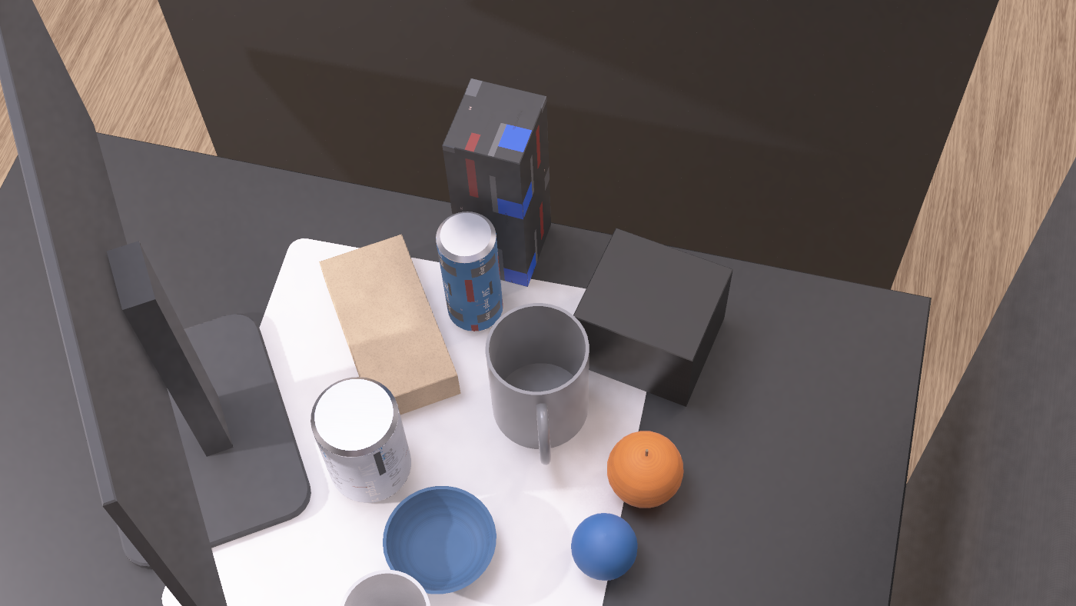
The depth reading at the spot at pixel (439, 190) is 195cm.
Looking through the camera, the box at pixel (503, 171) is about 121cm away.
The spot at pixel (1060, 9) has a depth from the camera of 247cm.
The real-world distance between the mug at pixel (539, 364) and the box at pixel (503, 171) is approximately 21cm.
